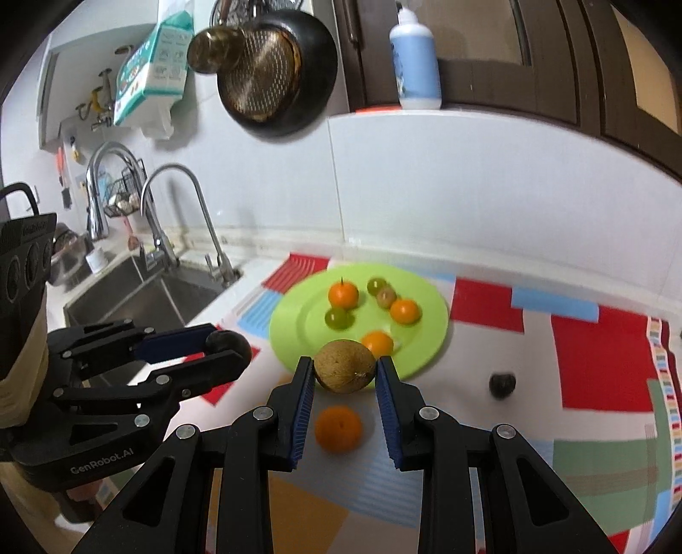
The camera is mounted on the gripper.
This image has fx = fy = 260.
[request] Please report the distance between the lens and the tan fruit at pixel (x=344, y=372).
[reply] It's about 106 millimeters away.
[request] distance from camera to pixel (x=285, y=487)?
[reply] Close to 176 millimeters.
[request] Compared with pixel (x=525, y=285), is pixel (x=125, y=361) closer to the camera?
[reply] yes
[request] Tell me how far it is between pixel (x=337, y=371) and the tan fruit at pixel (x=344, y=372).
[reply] approx 3 millimeters
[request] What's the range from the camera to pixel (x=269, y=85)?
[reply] Depth: 272 millimeters.
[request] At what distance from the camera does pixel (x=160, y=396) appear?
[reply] About 86 millimeters from the camera.
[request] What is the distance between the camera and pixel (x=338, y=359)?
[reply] The depth is 109 millimeters.
